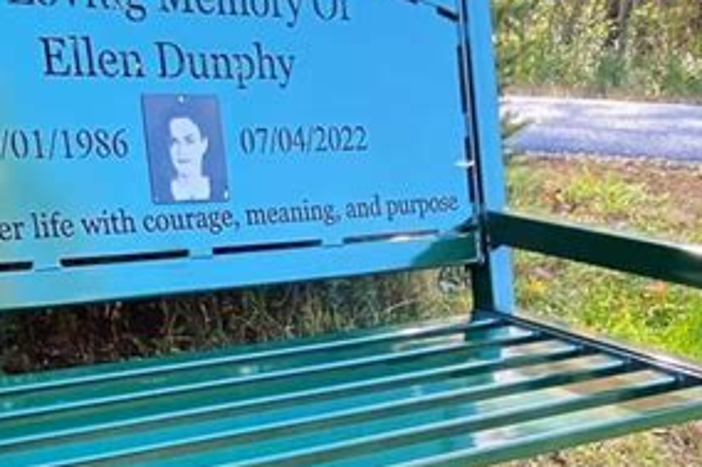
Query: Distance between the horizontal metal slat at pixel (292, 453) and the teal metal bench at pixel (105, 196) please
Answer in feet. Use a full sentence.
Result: The teal metal bench at pixel (105, 196) lies at a distance from the horizontal metal slat at pixel (292, 453) of about 1.9 feet.
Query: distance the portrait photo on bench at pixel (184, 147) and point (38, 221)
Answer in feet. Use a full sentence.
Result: Point (38, 221) lies at a distance from the portrait photo on bench at pixel (184, 147) of about 0.9 feet.
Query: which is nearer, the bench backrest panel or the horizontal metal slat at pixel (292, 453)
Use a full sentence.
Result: Depth-wise, of the bench backrest panel and the horizontal metal slat at pixel (292, 453), the nearer is the horizontal metal slat.
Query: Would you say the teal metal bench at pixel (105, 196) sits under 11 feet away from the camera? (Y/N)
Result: Y
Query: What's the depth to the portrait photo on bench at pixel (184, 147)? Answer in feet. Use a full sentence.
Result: Looking through the camera, the portrait photo on bench at pixel (184, 147) is about 7.6 feet away.
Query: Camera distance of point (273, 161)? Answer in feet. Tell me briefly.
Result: From the lens, point (273, 161) is about 7.9 feet away.
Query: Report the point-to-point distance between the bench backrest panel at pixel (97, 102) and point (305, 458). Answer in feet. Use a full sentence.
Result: The Euclidean distance from the bench backrest panel at pixel (97, 102) to point (305, 458) measures 2.2 feet.
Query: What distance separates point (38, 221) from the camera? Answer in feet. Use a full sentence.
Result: The distance from the camera to point (38, 221) comes out to 7.2 feet.
